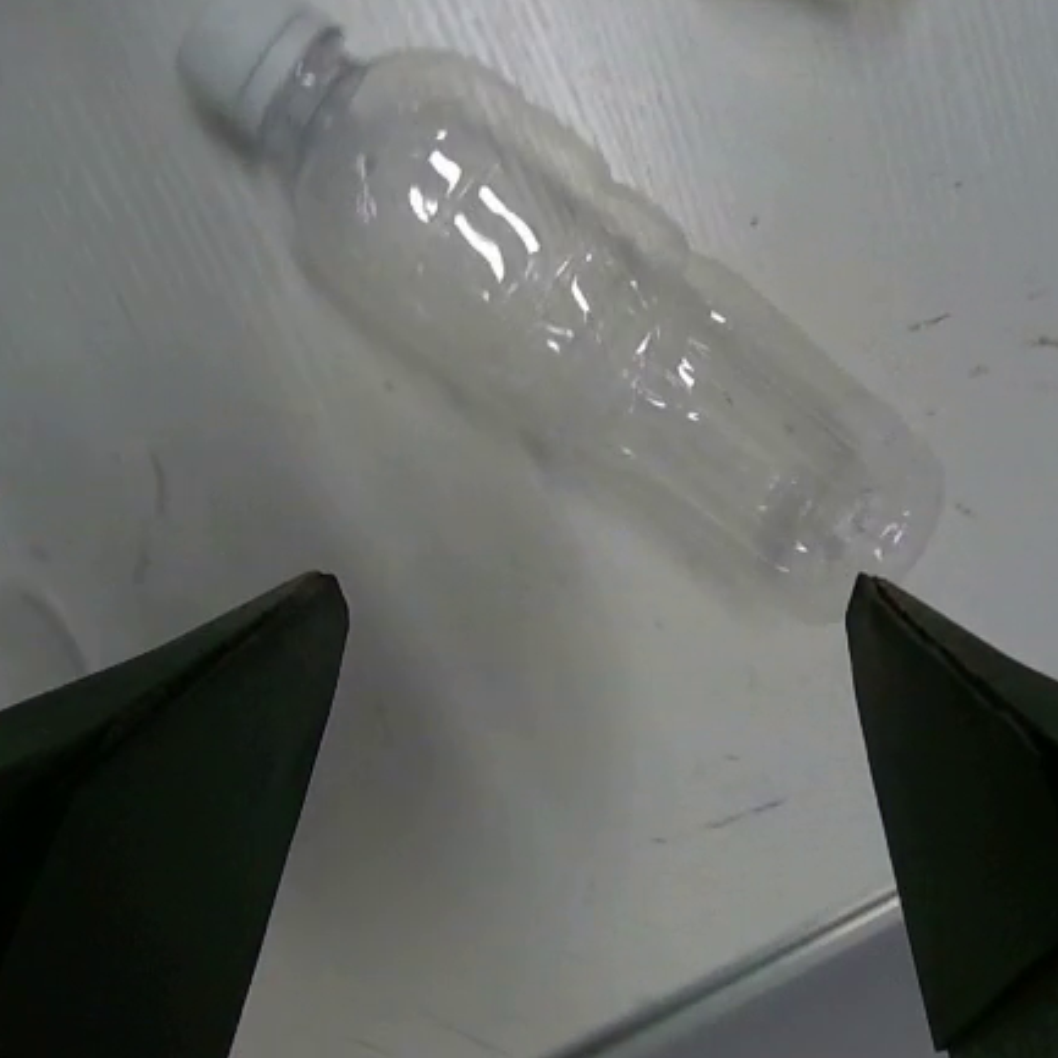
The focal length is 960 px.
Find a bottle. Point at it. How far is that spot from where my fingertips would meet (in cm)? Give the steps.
Where the fingertips would meet: at (592, 597), depth ≈ 14.9 cm
Bottle: at (472, 233), depth ≈ 26.1 cm
Forward = object depth - fingertip depth = 26.1 - 14.9 = 11.2 cm
Right of the fingertips ≈ -3.8 cm
Down from the fingertips ≈ -8.7 cm
Total distance = sqrt(forward^2 + right^2 + down^2) = sqrt(11.2^2 + (-3.8)^2 + (-8.7)^2) = 14.7 cm
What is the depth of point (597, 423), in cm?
28.2
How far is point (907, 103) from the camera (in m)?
0.281
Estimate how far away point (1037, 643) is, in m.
0.338
